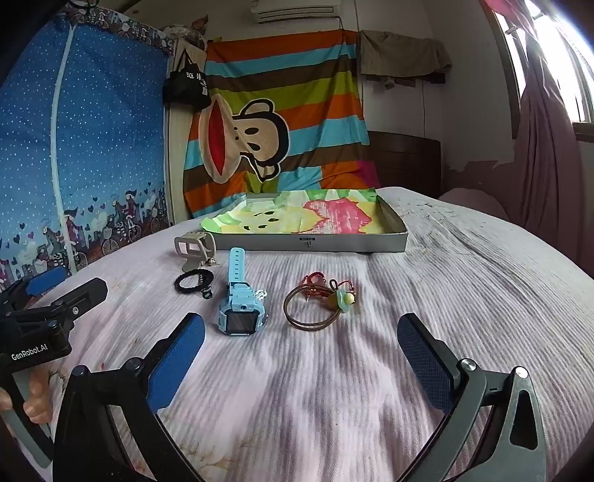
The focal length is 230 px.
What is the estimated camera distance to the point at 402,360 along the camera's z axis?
6.35 inches

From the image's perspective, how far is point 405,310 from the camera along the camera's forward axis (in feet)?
0.669

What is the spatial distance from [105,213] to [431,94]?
2344 millimetres

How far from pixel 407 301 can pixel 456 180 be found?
1651mm

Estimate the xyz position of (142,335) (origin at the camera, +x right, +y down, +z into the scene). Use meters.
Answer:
(-0.150, 0.082, 0.170)

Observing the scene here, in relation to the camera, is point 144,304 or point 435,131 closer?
point 144,304

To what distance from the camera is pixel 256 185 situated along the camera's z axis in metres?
1.416

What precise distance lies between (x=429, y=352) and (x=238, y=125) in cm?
171.5

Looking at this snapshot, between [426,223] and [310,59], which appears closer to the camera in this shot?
[426,223]

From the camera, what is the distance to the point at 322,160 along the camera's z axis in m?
1.444

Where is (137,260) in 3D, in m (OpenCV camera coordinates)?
(-0.243, 0.015, 0.283)

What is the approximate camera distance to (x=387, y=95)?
1432 millimetres

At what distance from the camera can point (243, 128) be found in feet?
4.738

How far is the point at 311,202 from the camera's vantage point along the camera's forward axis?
549mm

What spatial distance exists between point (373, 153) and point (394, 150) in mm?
181

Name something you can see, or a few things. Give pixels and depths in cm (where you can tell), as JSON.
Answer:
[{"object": "tray", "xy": [312, 243], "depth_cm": 35.0}, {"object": "red cord", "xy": [314, 282]}, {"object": "striped monkey sheet", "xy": [282, 111], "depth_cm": 148.8}, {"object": "beige plastic clip", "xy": [195, 247], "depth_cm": 29.1}, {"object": "pink bedspread", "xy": [334, 389], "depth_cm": 14.7}, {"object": "watch", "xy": [240, 308], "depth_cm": 19.4}]

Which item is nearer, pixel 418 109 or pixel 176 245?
pixel 176 245

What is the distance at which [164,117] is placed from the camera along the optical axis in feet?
3.444
